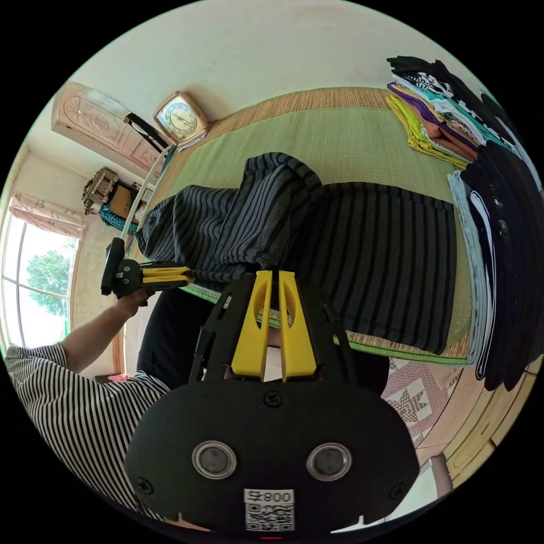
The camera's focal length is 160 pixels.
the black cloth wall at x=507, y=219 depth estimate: not in the image
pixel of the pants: x=368, y=255
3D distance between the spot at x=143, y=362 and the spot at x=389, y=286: 24.4 inches
